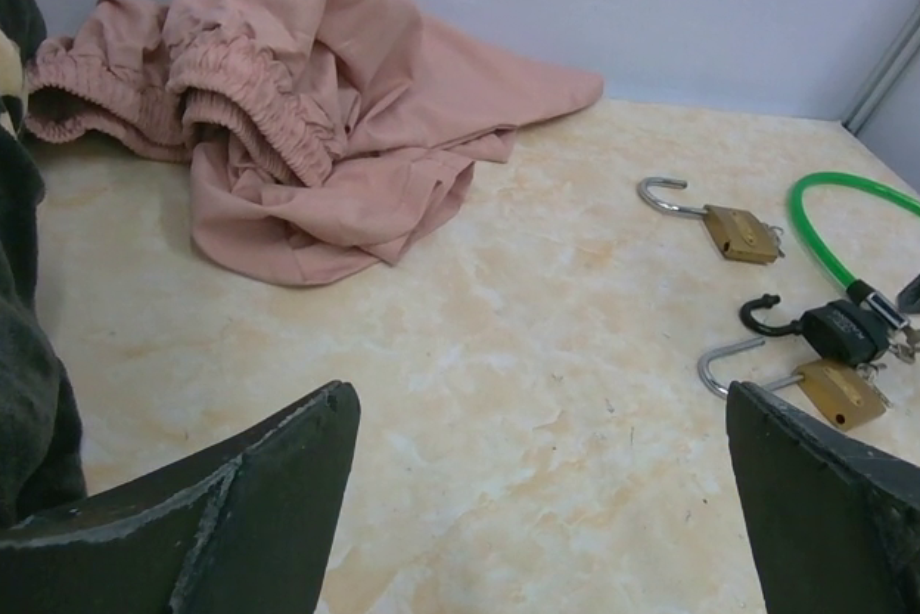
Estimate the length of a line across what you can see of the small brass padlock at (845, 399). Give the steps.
True size ≈ 5.7 cm
Edges: (809, 363), (867, 421)
Size in pixels = √((867 - 809)² + (421 - 363)²) = 82 px
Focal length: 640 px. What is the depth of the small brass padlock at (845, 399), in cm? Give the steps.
Distance from the camera = focal length × true size / size in pixels = 640 × 5.7 / 82 = 44.5 cm
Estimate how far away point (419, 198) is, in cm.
43.8
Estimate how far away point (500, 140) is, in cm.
56.1
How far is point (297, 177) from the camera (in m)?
0.421
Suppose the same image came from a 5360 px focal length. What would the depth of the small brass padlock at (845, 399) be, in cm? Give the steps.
Distance from the camera = focal length × true size / size in pixels = 5360 × 5.7 / 82 = 372.6 cm
